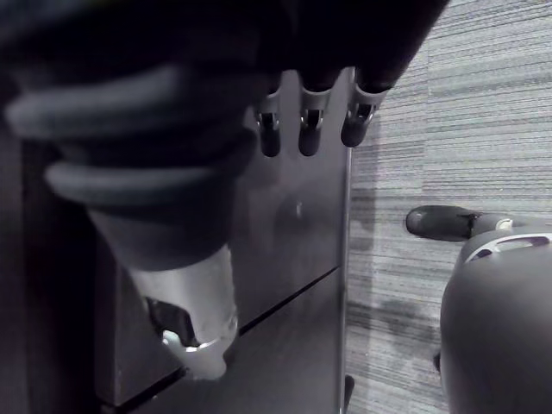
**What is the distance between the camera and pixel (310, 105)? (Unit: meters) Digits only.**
0.143

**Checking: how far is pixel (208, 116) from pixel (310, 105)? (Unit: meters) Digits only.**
0.111

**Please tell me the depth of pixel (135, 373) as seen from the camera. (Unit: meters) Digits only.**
0.088

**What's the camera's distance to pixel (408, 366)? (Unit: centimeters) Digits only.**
55.2

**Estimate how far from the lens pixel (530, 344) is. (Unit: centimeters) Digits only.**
10.6

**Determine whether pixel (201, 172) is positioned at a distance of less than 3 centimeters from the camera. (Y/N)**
N

